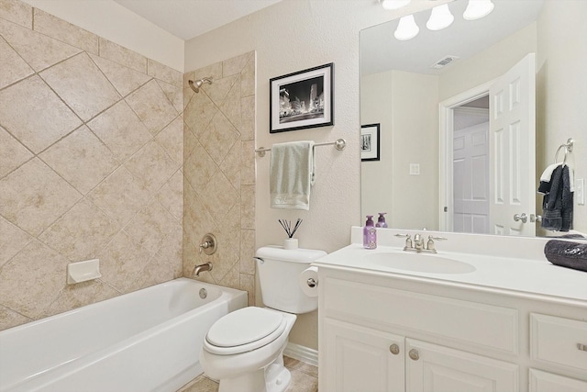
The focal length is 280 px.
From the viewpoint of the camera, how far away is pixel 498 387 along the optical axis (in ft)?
2.93

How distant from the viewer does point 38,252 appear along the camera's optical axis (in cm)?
160

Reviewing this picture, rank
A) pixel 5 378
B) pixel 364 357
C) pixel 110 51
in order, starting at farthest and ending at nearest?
1. pixel 110 51
2. pixel 5 378
3. pixel 364 357

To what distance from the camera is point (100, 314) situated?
1787 mm

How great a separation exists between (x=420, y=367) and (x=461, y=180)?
898 millimetres

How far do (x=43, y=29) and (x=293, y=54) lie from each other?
1456mm

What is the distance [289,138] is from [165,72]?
124 cm

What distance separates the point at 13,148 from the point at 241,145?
4.14ft

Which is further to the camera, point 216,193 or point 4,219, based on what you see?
point 216,193

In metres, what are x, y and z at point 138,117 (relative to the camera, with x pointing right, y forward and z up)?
(-1.15, 2.09, 0.58)

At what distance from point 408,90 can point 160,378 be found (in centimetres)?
201

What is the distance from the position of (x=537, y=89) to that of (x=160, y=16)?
240 centimetres

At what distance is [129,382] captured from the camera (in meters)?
1.30

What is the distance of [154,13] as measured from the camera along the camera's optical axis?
2.06m

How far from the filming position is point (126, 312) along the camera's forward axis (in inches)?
75.5

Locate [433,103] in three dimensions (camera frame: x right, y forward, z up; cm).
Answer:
(74, 148, 49)

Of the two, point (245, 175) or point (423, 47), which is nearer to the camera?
point (423, 47)

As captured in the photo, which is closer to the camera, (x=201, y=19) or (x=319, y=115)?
(x=319, y=115)

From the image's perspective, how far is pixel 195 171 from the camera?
232cm

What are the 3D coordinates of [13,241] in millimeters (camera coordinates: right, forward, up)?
(-1511, 1517, -247)

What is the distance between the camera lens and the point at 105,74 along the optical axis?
1.89 metres

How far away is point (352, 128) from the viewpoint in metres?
1.67

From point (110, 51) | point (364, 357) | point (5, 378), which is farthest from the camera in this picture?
point (110, 51)
